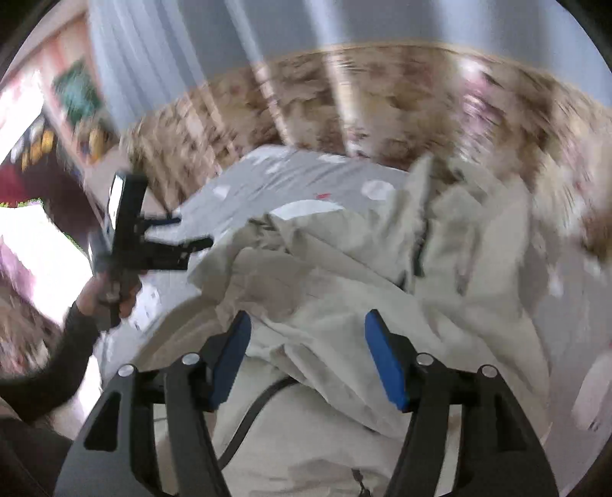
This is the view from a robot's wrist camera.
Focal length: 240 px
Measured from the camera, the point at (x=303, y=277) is 25.7 centimeters away.
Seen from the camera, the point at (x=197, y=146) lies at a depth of 103.2 centimeters.
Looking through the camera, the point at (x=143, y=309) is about 34.9 centimeters away.
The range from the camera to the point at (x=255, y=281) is 27.4 centimeters.
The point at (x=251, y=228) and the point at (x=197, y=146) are 100.6 centimeters apart.
